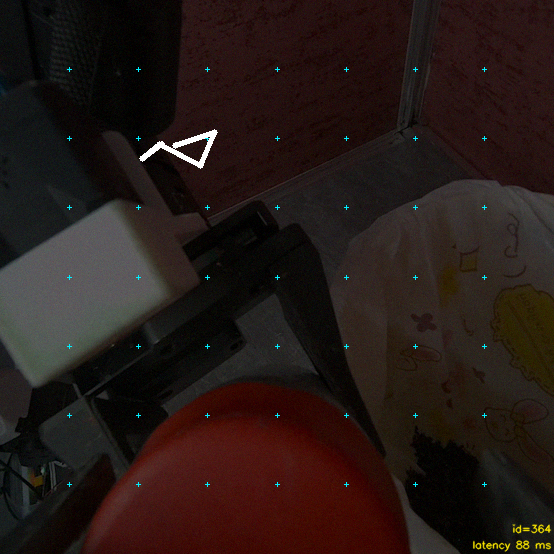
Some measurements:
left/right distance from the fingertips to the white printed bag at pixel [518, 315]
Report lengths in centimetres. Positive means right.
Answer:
+19.5
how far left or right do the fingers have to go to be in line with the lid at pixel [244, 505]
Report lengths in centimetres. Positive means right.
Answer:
-0.9
